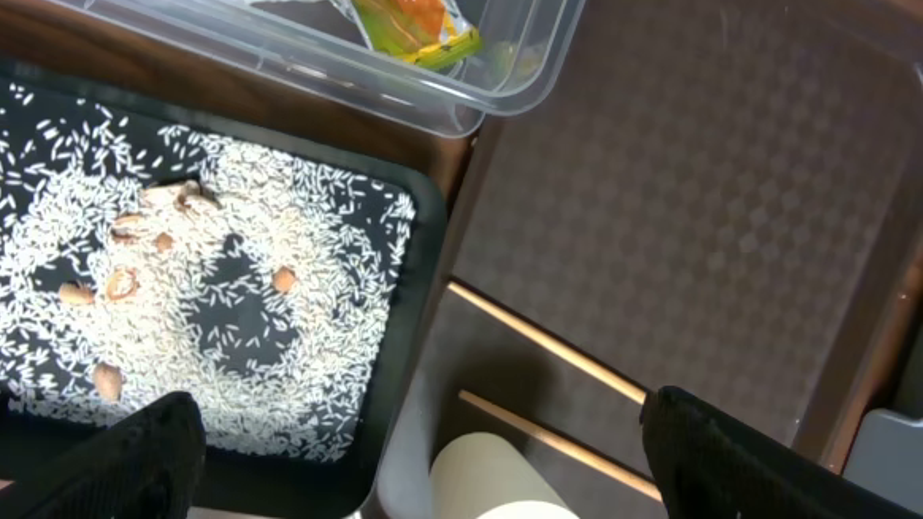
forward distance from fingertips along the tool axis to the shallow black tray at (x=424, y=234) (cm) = 19.1
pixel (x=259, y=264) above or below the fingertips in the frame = above
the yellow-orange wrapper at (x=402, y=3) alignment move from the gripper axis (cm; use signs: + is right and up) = (-0.8, 6.2)
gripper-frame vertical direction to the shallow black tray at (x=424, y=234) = down
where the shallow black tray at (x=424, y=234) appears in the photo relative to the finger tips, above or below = above
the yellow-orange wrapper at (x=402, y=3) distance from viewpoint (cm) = 26.0
